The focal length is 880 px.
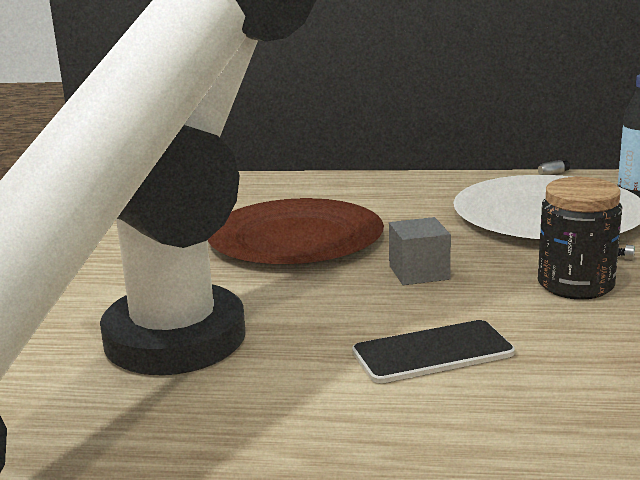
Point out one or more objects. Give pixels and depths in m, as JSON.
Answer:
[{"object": "cube", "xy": [419, 250], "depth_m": 0.991}, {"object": "phone", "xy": [431, 351], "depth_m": 0.847}]

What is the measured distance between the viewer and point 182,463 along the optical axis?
2.340ft

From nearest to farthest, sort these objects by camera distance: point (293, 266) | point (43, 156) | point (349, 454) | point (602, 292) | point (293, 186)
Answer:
1. point (43, 156)
2. point (349, 454)
3. point (602, 292)
4. point (293, 266)
5. point (293, 186)

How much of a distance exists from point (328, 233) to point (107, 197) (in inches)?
20.58

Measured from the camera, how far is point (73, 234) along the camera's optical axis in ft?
2.067

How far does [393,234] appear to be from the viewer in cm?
101.8

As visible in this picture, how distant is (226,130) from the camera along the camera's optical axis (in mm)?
1613

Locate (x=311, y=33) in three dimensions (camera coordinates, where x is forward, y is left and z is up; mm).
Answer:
(1528, 15, 357)

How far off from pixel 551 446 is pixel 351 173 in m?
0.743

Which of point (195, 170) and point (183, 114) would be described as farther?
point (195, 170)

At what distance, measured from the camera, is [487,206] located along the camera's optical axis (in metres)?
1.209

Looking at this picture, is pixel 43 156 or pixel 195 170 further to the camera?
pixel 195 170

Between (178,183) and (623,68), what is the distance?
980 mm

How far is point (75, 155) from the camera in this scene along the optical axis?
2.118 ft

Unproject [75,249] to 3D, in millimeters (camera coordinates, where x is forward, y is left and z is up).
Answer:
(633, 175, -7)

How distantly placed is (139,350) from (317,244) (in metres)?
0.345

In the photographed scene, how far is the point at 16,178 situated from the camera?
633 millimetres

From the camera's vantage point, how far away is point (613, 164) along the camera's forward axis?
1555mm
